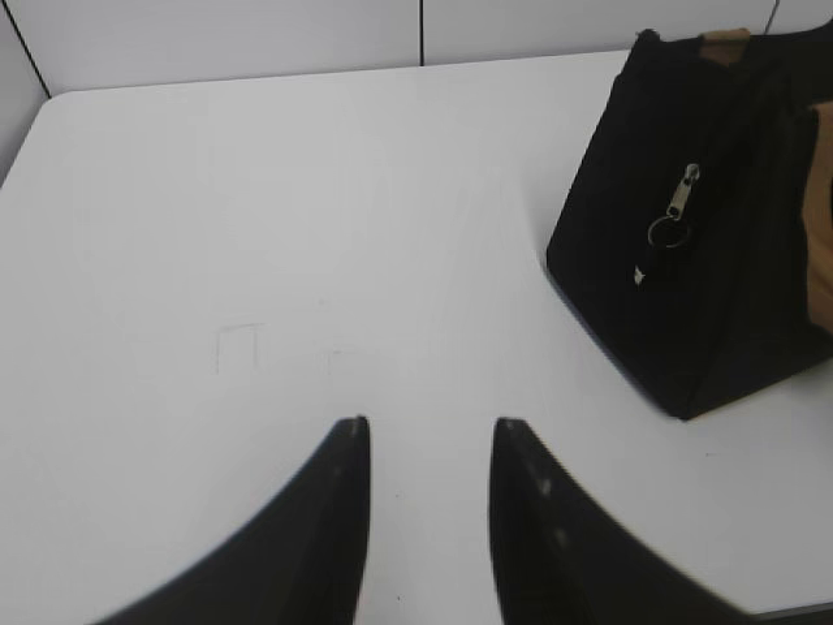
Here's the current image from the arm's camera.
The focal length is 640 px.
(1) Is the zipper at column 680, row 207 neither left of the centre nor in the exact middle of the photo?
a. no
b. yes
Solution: b
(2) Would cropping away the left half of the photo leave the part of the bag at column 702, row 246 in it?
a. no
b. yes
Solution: b
